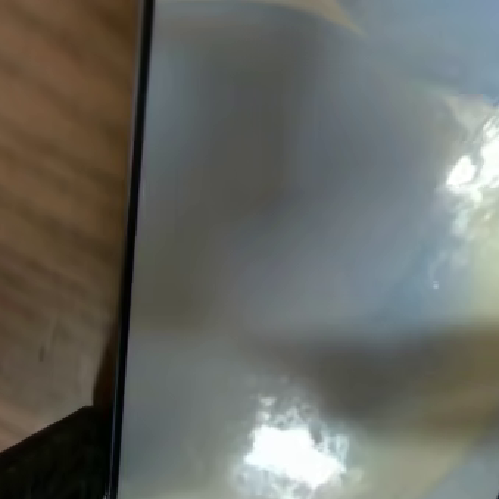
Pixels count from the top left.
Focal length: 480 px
Quick one: fingertip distance to the phone at x=348, y=265? Report lengths in cm.
Answer: Approximately 3.6 cm.
